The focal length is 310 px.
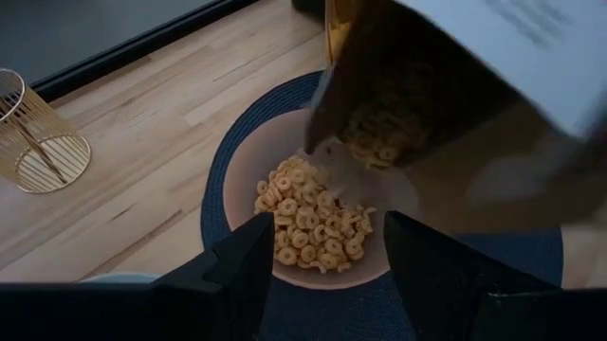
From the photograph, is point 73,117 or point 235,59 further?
point 235,59

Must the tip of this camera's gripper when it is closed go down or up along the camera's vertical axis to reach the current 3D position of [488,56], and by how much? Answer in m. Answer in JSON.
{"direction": "up", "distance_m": 0.041}

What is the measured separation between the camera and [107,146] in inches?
13.83

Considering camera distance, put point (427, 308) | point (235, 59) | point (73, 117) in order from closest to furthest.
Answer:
point (427, 308) → point (73, 117) → point (235, 59)

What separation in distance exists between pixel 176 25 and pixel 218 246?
0.48 meters

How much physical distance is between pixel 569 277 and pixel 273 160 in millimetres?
320

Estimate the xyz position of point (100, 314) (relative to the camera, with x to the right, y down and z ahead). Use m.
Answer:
(-0.023, 0.016, 0.034)

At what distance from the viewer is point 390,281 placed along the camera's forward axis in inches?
11.45

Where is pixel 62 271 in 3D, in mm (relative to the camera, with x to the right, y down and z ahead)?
(-225, 91, 280)

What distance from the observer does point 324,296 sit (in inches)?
11.06

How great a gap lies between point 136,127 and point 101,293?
38.6 cm

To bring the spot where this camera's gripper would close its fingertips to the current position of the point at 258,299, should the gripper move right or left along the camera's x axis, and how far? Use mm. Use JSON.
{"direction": "left", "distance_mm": 23}

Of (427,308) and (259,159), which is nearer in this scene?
(427,308)

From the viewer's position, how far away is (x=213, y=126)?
376 mm

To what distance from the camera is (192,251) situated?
0.30m

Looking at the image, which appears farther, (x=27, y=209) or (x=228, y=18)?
(x=228, y=18)

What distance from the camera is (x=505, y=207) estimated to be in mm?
107

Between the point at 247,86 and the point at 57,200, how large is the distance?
0.25 metres

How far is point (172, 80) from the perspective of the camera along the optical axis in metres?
0.41

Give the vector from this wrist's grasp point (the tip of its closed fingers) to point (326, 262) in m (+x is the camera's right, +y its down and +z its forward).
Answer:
(0.007, 0.056, 0.148)

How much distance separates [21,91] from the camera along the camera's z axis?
28.7 centimetres

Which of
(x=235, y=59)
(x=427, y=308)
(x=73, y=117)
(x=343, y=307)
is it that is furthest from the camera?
(x=235, y=59)

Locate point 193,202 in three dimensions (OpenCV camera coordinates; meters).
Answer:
(-0.118, 0.031, 0.323)

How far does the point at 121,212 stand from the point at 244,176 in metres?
0.14

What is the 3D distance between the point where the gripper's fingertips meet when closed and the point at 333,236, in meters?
0.16

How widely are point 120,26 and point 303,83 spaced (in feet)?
0.95

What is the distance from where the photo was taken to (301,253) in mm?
260
